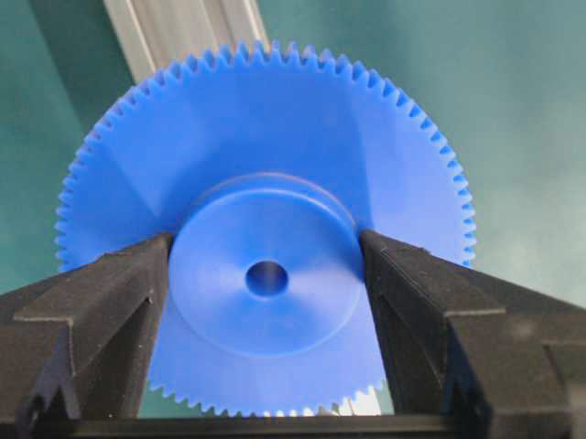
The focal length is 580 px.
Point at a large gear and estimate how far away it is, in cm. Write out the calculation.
Position in the image: (263, 155)
Opposite edges: (167, 303), (419, 109)
Span in the image = sqrt((419 - 167)^2 + (303 - 109)^2) = 318 px
Physical span ≈ 8.8 cm
Depth = focal length * physical span / span in the image = 580 * 8.8 / 318 = 16.1 cm
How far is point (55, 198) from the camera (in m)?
0.327
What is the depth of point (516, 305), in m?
0.096
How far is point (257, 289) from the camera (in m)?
0.161
